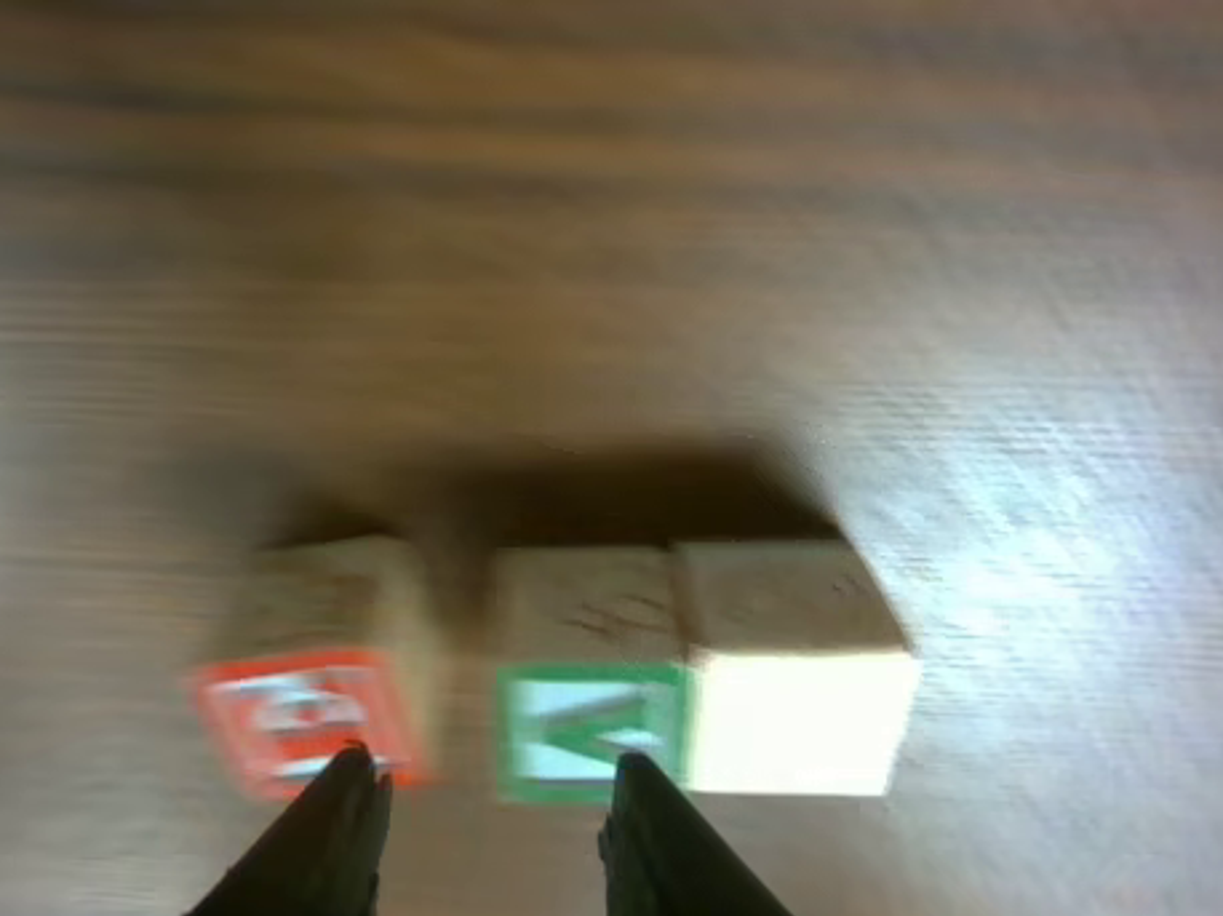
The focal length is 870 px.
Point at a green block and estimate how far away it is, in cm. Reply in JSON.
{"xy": [588, 711], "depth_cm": 13.3}
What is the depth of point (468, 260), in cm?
13.1
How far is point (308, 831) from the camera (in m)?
0.072
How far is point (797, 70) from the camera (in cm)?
11.6
